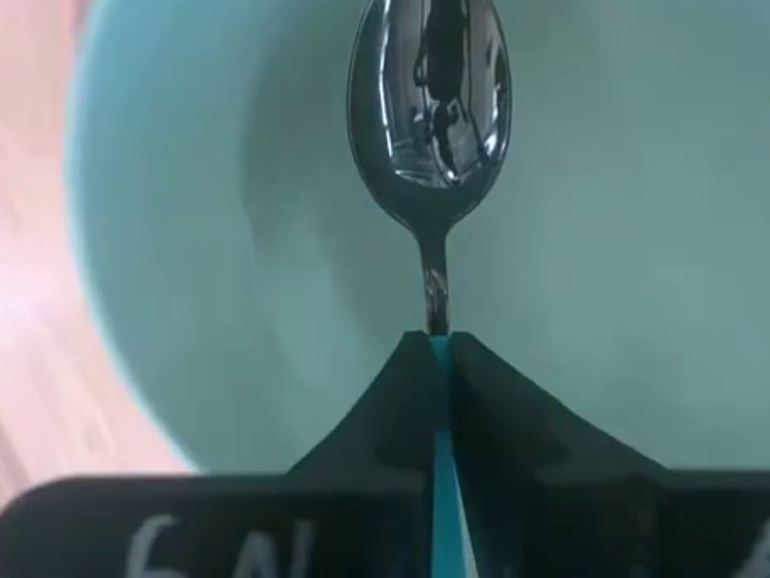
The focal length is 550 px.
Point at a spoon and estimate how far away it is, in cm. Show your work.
Position in the image: (428, 69)
Edge pixels: (354, 153), (504, 153)
Apparent size = 504 - 354 = 150 px
Actual size ≈ 3.0 cm
Distance = focal length * actual size / apparent size = 550 * 3.0 / 150 = 11.0 cm
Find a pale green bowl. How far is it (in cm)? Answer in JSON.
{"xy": [686, 250], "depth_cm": 16.3}
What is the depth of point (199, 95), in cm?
15.7
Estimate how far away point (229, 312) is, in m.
0.174
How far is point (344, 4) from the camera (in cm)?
15.3
